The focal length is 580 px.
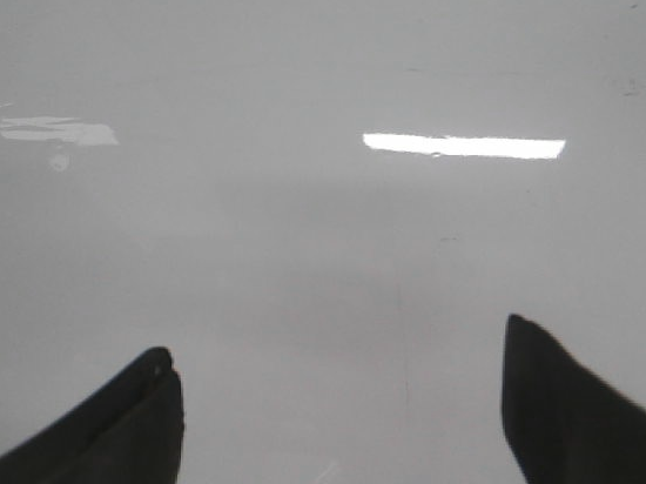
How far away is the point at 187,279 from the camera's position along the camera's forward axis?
14.74 inches

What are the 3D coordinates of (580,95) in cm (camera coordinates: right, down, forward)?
(14.6, -8.3, 32.5)

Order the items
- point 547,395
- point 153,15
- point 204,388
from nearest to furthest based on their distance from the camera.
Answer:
point 547,395 < point 153,15 < point 204,388

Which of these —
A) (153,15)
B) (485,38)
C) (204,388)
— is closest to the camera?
(485,38)

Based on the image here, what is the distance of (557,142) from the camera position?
0.330 m

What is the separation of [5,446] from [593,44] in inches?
17.95

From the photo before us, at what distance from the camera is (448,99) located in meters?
0.336

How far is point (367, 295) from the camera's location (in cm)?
35.8

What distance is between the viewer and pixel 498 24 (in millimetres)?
327

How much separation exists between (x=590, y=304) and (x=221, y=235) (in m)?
0.226

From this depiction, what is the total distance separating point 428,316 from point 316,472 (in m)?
0.125

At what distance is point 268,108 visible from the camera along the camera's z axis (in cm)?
35.4

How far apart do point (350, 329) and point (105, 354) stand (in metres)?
0.164

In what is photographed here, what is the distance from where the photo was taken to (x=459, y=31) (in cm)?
33.1

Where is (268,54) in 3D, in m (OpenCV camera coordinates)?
(-0.033, -0.114, 0.350)

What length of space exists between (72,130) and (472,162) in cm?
25.3

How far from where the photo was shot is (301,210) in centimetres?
35.8

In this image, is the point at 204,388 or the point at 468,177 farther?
the point at 204,388

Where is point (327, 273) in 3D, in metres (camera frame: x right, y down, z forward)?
(0.003, 0.019, 0.360)

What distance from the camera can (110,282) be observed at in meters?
0.383

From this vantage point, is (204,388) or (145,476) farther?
(204,388)

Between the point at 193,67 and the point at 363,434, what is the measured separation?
9.94 inches

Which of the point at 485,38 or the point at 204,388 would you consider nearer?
the point at 485,38
